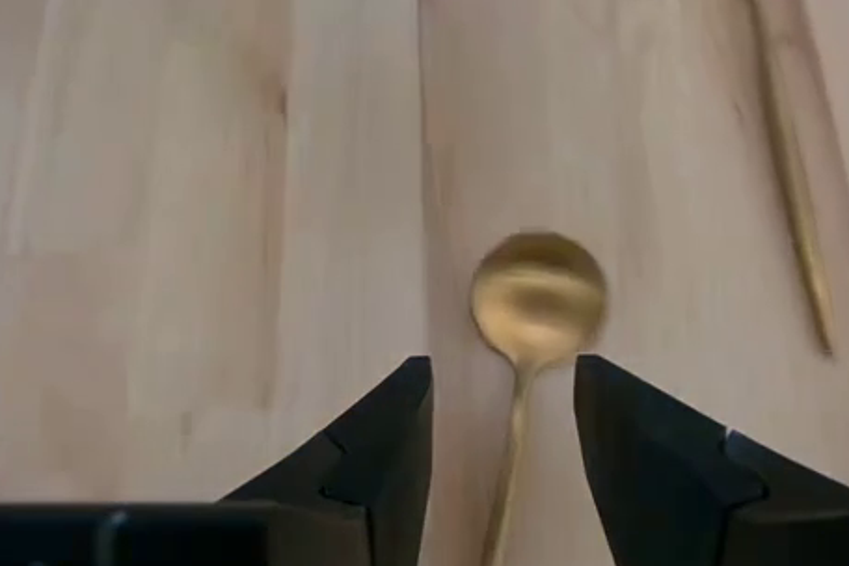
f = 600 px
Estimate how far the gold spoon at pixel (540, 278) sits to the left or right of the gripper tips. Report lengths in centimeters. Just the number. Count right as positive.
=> +1.3
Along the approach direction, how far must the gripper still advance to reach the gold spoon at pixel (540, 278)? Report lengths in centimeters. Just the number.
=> 6.4
